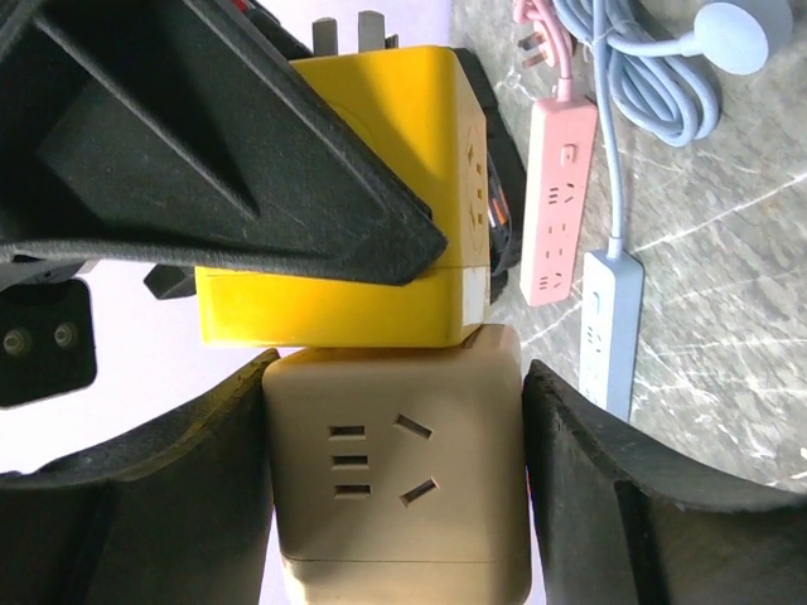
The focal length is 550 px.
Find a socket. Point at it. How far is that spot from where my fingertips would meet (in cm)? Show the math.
Where the fingertips would meet: at (412, 370), depth ≈ 14.9 cm
Socket: at (564, 119), depth ≈ 40.3 cm
Ahead = object depth − fingertip depth = 40.3 − 14.9 = 25.4 cm
Right of the fingertips ≈ 10.2 cm
Down from the fingertips ≈ -15.6 cm
Straight-line distance = √(ahead² + right² + down²) = √(25.4² + 10.2² + (-15.6)²) = 31.5 cm
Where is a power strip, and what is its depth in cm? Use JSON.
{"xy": [612, 293], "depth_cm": 40.7}
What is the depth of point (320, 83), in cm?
10.6
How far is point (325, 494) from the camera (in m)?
0.114
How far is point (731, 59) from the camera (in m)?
0.239
